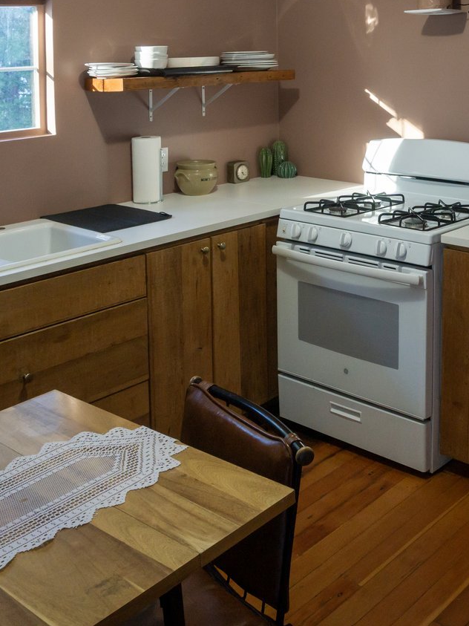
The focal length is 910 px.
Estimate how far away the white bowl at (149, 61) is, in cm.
363.5
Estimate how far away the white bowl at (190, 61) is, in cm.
382.2
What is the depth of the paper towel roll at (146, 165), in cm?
379.3
